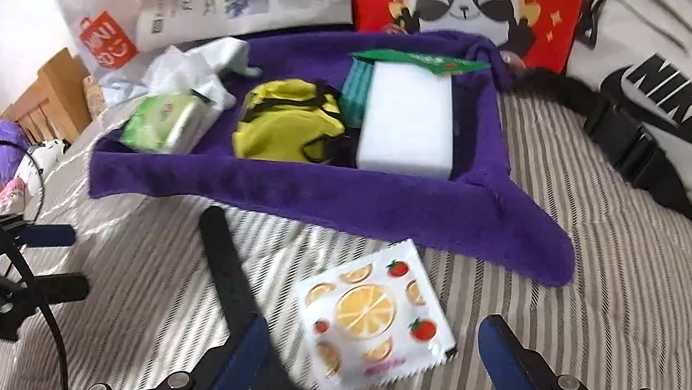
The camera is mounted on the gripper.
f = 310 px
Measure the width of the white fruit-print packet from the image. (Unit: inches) 2.6
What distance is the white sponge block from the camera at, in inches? 6.6
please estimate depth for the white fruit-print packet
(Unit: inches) 5.7
